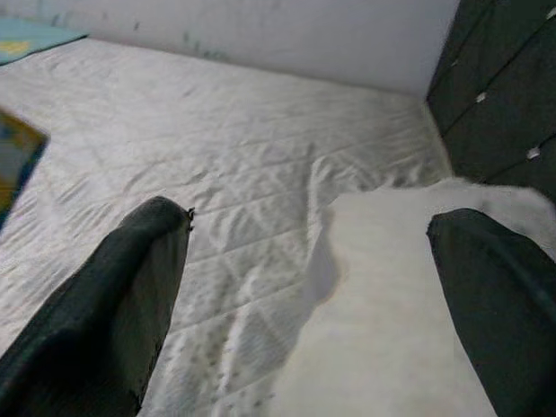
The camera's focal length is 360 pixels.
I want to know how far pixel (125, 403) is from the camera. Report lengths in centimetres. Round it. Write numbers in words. seven centimetres
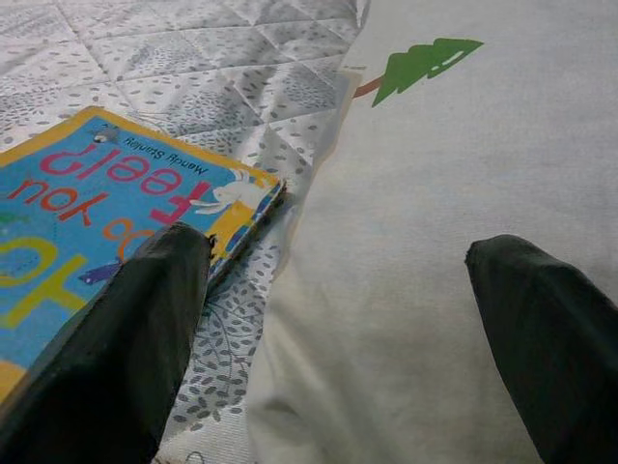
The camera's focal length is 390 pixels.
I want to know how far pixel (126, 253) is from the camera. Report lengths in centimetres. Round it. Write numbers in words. twenty-one centimetres
